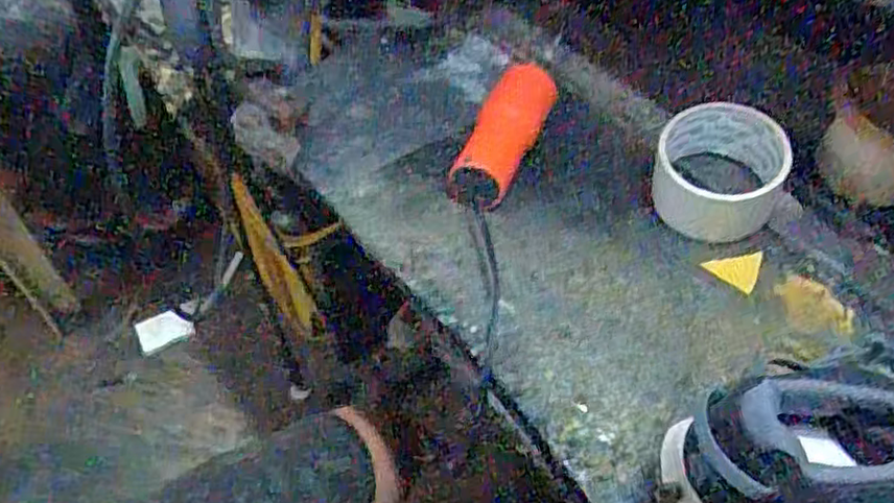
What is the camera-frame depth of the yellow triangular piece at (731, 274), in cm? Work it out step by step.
Opposite edges: (699, 266), (763, 254)
Real size parallel to the image plane: about 4.3 cm
Apparent size = sqrt((763 - 699)^2 + (266 - 254)^2) = 65 px
Focal length: about 700 px
Distance = focal length * real size / apparent size = 700 * 4.3 / 65 = 46.3 cm
